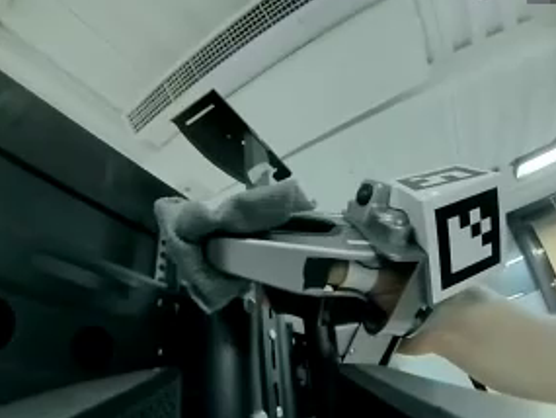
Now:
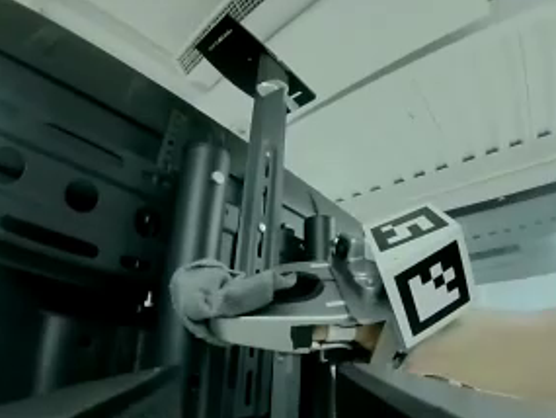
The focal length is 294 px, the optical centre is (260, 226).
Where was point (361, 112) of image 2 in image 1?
[305, 170]
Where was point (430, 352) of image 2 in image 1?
out of view
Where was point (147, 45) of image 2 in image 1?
[96, 101]
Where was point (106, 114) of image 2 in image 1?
[85, 208]
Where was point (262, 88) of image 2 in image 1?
[252, 174]
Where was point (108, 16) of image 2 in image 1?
[56, 67]
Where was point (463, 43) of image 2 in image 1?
[403, 106]
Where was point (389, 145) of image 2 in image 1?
[331, 199]
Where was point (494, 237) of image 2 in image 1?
hidden
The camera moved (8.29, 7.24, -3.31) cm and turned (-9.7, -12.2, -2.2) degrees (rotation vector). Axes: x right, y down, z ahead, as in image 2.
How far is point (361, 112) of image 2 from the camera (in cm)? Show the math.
Match in image 1: (305, 170)
Lens distortion: too large to triangulate
Estimated depth ≈ 211.0 cm
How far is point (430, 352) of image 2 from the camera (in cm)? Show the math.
Match in image 1: out of view, so can't triangulate
Estimated depth ≈ 21.0 cm
